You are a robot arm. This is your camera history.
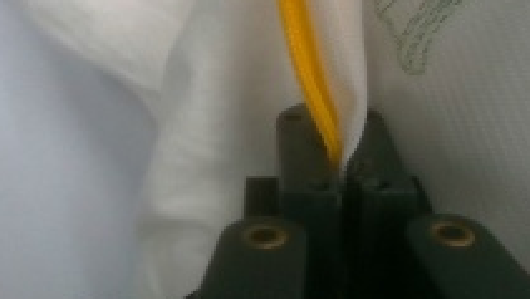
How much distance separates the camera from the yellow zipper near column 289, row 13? 0.096 meters
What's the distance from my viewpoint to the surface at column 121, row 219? 0.159 meters
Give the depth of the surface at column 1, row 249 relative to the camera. 0.150 meters
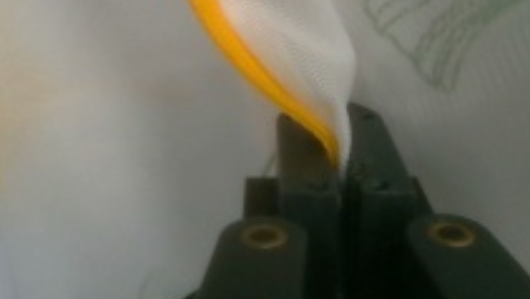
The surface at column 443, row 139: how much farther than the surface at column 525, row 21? 0.024 meters
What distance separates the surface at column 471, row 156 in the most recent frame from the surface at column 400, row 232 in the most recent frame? 0.071 meters
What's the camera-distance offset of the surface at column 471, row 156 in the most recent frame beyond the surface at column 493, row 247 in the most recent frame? 0.073 meters
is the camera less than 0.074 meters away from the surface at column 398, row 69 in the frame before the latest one No
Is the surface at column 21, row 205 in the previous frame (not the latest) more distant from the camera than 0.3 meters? No
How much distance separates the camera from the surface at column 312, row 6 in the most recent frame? 0.103 meters
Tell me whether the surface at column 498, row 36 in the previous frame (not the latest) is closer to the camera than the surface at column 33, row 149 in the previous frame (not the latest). Yes
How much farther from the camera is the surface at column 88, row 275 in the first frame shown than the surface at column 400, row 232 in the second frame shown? 0.074 meters
